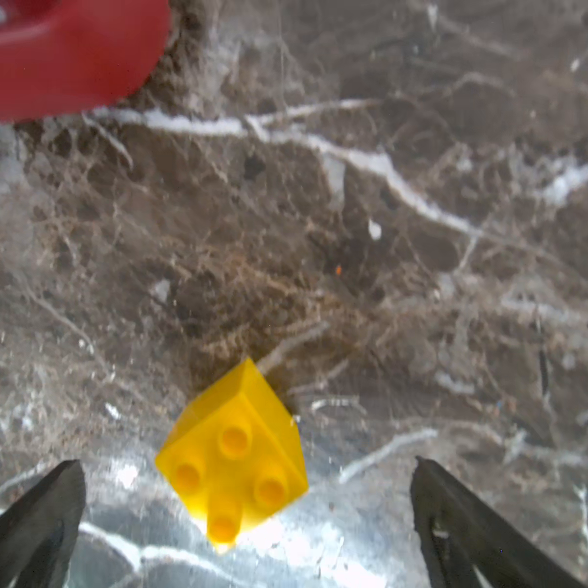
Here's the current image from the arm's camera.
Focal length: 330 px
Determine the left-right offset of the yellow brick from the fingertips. 0.005 meters left.
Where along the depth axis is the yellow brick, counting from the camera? 0.089 meters.
